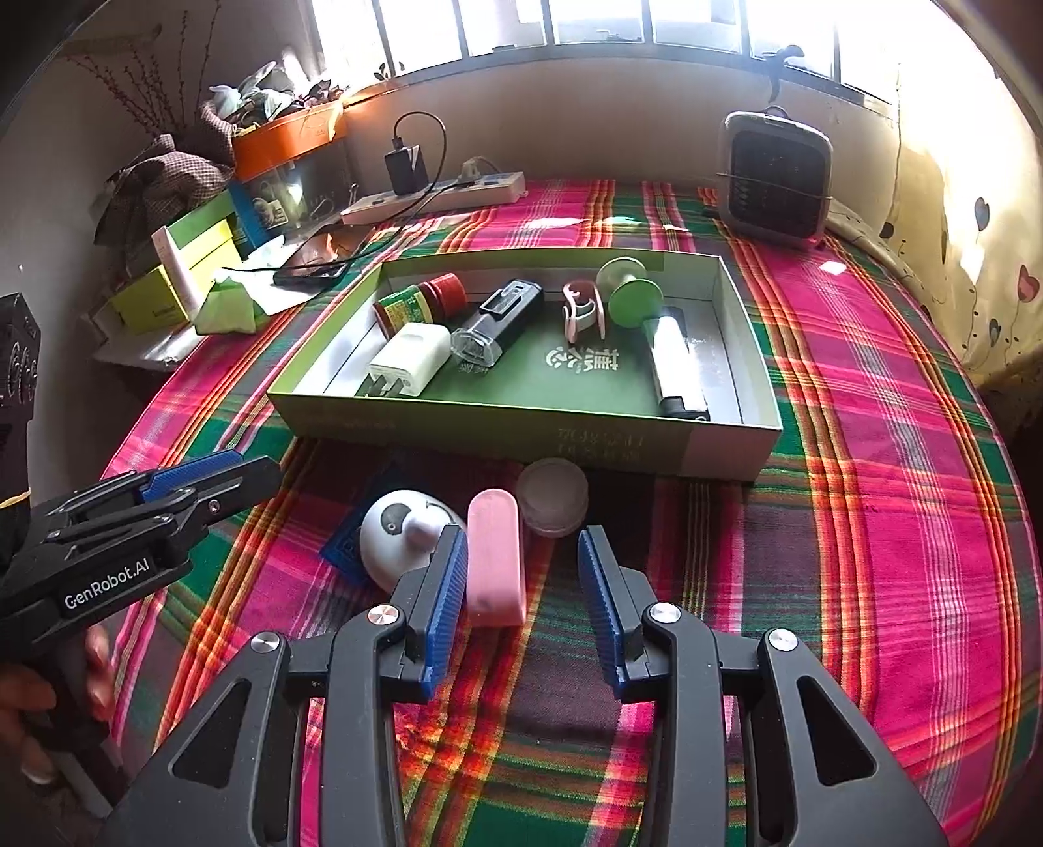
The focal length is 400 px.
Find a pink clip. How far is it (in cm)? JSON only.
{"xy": [585, 310], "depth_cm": 22.5}
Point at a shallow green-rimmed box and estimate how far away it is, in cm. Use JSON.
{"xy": [487, 407], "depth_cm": 15.1}
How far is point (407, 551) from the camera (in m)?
0.133
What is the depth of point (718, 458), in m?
0.145
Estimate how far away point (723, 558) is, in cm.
13.5
